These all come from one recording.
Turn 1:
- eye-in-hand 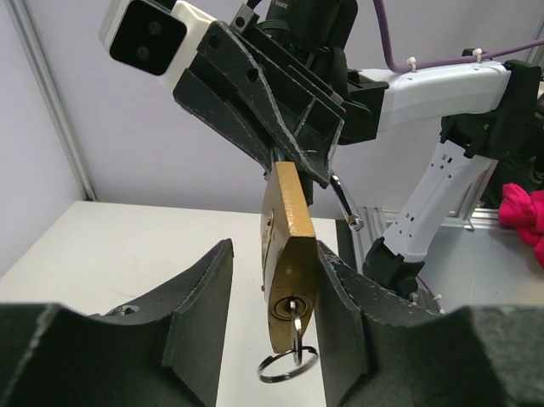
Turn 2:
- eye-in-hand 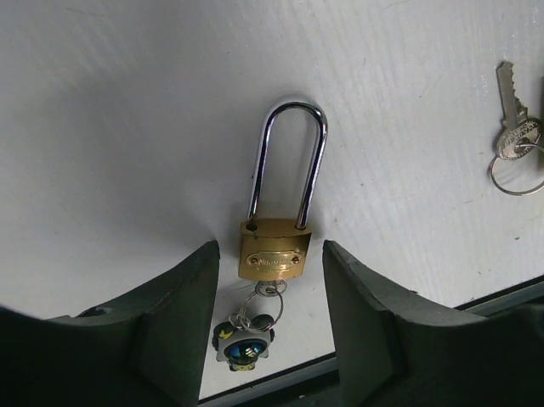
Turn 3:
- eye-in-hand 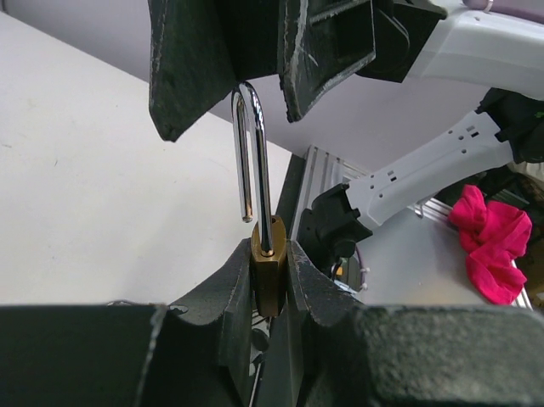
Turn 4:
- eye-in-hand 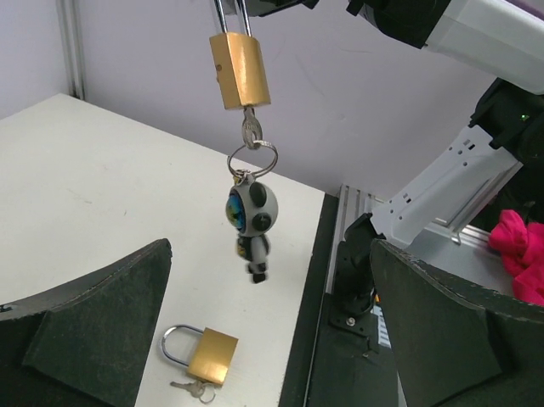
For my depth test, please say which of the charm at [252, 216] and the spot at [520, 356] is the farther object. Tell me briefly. The charm at [252, 216], it's more distant.
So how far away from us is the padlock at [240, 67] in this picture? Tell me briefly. 12.3 centimetres.
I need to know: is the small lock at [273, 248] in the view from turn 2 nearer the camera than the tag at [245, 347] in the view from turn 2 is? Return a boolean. True
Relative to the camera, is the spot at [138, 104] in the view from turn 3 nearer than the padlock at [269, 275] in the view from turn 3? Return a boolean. False
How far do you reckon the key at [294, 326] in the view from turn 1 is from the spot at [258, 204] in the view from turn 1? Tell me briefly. roughly 78.9 centimetres
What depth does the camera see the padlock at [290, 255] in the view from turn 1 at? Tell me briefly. It's 11.2 centimetres away.
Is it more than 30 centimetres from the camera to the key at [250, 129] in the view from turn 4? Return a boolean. False
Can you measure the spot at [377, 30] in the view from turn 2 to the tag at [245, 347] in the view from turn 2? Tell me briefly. Around 14.3 centimetres.
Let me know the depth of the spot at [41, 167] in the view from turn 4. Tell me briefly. Close to 61.4 centimetres.
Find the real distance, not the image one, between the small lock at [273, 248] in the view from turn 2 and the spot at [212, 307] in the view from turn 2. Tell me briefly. That's roughly 3.4 centimetres.
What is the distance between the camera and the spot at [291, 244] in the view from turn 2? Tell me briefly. Somewhere near 13.8 centimetres.
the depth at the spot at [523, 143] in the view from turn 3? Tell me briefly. 35.7 centimetres.
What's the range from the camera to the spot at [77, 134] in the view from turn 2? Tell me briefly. 11.1 centimetres, roughly.
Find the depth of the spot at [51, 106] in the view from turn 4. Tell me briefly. Roughly 75.5 centimetres from the viewpoint.
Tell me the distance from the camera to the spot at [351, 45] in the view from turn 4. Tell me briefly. Approximately 65.3 centimetres.
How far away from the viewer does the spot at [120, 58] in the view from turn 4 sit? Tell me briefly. That's 78.4 centimetres.
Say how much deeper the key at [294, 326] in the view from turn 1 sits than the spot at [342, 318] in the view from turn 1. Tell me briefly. 4.7 centimetres behind.
